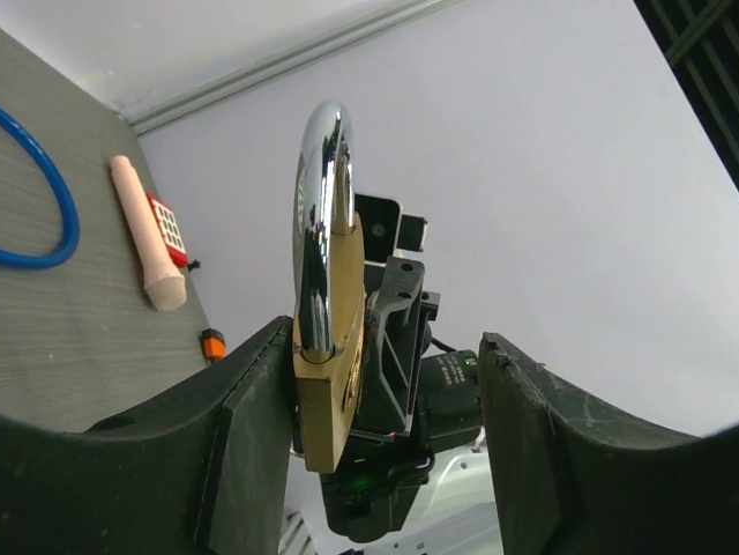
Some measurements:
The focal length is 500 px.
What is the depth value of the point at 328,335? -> 12.7 centimeters
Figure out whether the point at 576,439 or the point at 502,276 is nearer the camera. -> the point at 576,439
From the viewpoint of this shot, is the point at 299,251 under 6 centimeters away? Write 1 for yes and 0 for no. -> 0
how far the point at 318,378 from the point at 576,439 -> 7.3 centimeters
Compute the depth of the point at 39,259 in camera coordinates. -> 47.4 centimeters
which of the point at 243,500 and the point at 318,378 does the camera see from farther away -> the point at 318,378
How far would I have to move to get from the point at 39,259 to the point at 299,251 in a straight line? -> 45.4 centimeters
